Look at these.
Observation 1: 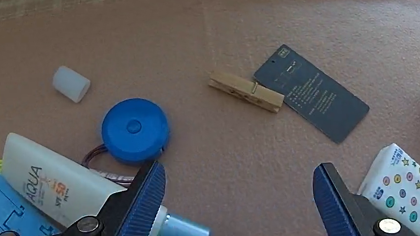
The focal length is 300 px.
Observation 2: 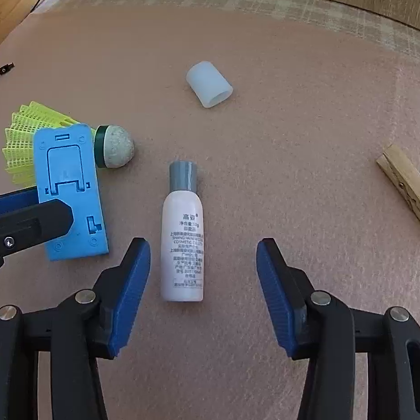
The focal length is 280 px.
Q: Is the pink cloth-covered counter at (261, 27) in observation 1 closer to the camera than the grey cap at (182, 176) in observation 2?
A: No.
